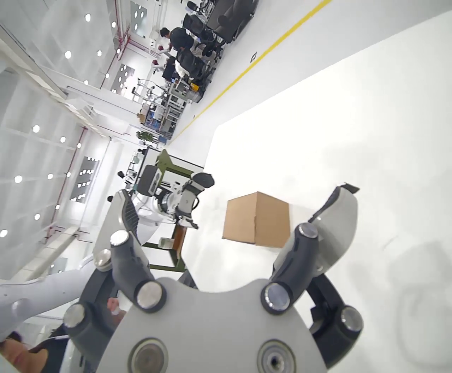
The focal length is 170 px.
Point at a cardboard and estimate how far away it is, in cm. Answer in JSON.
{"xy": [256, 218], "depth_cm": 27.2}
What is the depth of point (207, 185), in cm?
41.4
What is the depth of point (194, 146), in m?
3.071
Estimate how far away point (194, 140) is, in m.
3.247
